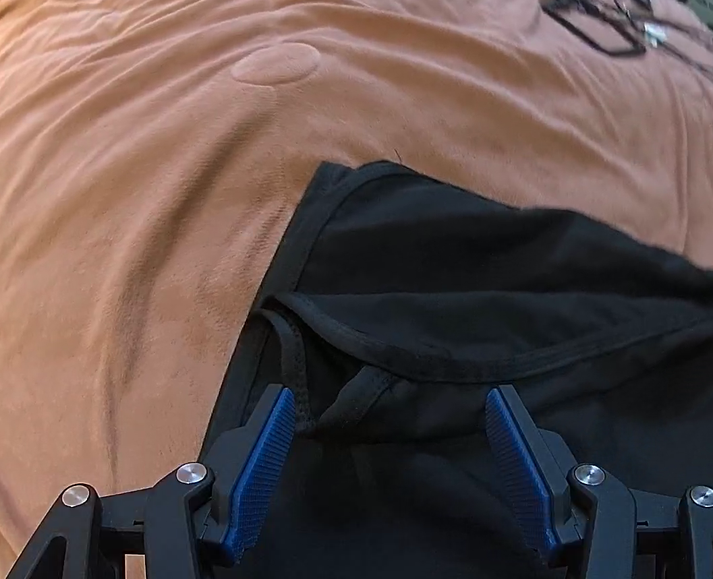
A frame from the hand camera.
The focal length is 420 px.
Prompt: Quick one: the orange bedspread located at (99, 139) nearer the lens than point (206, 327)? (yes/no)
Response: No

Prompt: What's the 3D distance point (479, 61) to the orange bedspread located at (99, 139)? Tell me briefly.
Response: Just about 0.240 metres.

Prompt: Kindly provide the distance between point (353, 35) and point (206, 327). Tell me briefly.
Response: Close to 0.205 metres.

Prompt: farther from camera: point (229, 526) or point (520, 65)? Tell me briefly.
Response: It's point (520, 65).

